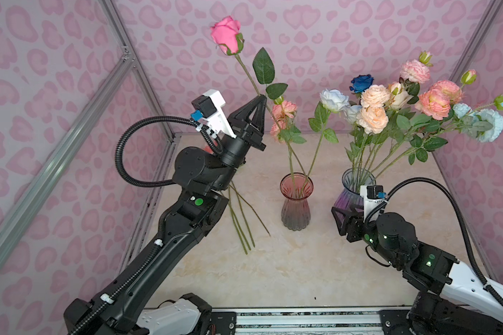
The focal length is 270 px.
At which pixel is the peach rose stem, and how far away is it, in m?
(373, 119), 0.666 m
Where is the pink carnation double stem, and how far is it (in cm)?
(412, 72), 67.6 cm
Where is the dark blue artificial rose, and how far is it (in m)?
(359, 84), 0.761 m
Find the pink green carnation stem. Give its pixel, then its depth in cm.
(439, 102), 60.5 cm
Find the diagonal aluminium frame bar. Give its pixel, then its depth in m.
(122, 68), 0.886 m
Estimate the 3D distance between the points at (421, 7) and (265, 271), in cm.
98.0
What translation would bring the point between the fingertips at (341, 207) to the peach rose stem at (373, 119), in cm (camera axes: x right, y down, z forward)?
6.1, -23.2, -8.0
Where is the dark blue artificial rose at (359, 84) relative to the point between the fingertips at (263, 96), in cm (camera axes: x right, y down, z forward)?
25.4, -8.2, 21.4
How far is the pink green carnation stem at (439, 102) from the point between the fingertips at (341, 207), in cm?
35.2
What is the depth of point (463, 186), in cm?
104.1
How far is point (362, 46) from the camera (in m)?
0.96
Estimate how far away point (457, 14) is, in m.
0.87
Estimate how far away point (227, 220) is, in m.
0.96
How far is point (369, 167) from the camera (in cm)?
80.9
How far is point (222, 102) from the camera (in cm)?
47.4
